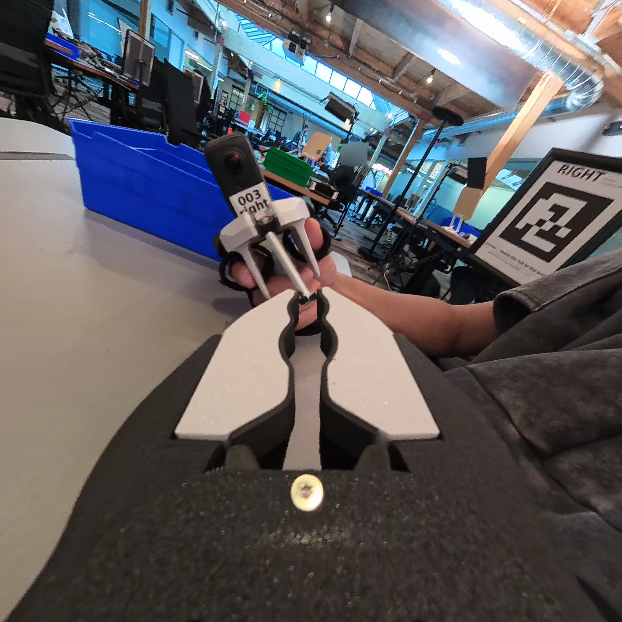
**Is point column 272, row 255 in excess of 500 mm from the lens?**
no

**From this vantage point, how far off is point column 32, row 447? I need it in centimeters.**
around 13.7 cm

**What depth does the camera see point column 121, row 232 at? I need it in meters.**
around 0.345 m

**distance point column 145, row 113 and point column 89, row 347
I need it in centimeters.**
around 376.2 cm

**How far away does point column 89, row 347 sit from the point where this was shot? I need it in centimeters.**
around 19.5 cm

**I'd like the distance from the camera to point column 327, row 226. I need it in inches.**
around 178.8 in

